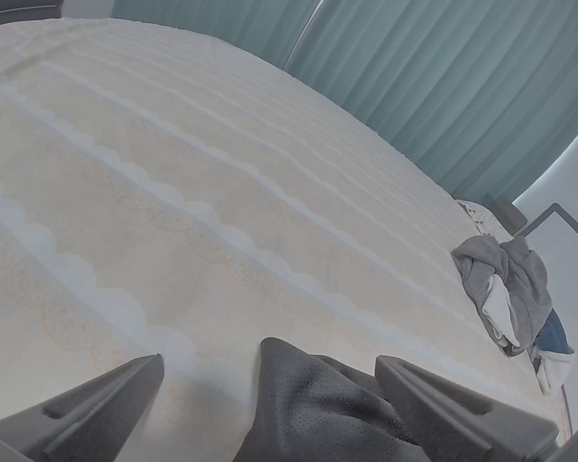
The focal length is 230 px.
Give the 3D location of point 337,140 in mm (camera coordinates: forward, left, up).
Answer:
(470, -103, 190)

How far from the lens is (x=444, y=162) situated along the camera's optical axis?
4.265 ft

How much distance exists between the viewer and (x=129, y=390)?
0.06m

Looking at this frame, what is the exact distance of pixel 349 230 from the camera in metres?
0.23

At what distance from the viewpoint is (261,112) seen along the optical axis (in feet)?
1.14

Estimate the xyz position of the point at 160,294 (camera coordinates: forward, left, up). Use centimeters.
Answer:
(9.6, 6.0, -3.0)

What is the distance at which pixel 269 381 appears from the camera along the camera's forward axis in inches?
3.55

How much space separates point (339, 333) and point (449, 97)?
154.7 centimetres

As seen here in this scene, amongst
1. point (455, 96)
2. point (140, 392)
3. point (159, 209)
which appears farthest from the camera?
point (455, 96)

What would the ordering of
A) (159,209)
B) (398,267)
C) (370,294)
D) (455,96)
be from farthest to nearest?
(455,96)
(398,267)
(370,294)
(159,209)

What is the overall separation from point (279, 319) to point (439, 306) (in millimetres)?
217

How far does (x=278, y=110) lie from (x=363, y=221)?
271 mm

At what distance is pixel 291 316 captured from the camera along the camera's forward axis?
0.13m

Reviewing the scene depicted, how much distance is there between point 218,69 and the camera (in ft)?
1.43

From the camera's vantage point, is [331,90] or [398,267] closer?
[398,267]

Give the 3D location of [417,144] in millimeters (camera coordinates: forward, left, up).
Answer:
(1299, -790, 536)

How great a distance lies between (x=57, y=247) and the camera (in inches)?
3.12

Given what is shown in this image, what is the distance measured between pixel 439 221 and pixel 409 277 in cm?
38.5

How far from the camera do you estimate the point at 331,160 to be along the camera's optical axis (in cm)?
34.7

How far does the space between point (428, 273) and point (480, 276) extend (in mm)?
156

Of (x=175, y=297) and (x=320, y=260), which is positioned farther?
(x=320, y=260)

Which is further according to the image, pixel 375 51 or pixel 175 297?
pixel 375 51

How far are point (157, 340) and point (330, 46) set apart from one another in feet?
5.12
